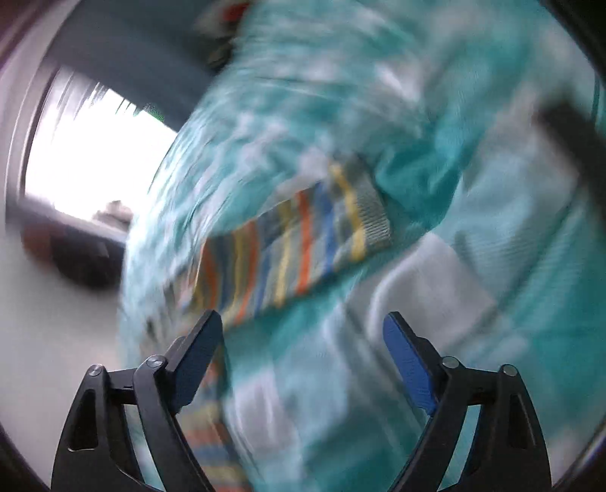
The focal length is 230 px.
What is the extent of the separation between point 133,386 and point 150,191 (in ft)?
4.741

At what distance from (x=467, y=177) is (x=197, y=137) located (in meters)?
0.828

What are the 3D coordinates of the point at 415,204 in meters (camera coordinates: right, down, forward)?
(0.074, -0.029, 0.137)

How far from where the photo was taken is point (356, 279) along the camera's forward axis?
14.5 cm

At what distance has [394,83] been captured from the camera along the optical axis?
176 millimetres

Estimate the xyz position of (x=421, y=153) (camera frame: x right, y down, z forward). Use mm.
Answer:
(87, -69, 141)

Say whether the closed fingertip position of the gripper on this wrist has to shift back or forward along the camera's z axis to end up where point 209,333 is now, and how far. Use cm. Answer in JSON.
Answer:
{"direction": "back", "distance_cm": 3.2}

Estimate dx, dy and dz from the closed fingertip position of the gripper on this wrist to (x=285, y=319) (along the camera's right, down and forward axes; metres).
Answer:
(-0.014, 0.018, 0.049)

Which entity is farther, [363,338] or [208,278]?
[208,278]

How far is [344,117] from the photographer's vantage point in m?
0.210

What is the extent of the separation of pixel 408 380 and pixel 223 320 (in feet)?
0.688

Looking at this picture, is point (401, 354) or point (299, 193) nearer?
point (401, 354)

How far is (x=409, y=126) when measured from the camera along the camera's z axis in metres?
0.155

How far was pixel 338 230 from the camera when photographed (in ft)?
0.566

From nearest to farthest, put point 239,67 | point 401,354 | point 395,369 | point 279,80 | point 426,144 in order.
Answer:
point 401,354, point 395,369, point 426,144, point 279,80, point 239,67

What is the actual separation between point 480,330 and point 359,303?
7.4 cm

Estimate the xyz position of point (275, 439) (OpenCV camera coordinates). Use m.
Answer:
(-0.019, 0.145, 0.135)

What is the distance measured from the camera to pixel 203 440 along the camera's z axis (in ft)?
0.589

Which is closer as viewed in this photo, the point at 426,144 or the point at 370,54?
the point at 426,144

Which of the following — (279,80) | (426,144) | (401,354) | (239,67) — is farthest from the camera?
(239,67)

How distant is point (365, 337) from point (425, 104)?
0.188 metres

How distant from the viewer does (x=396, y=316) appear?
98mm

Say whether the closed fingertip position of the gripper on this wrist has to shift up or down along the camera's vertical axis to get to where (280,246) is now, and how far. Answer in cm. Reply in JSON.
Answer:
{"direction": "up", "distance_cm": 4.0}

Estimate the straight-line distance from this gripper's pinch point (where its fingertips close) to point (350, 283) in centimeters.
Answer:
3.9

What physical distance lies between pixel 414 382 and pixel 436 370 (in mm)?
11

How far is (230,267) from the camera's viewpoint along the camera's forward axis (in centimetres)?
26.3

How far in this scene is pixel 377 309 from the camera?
127mm
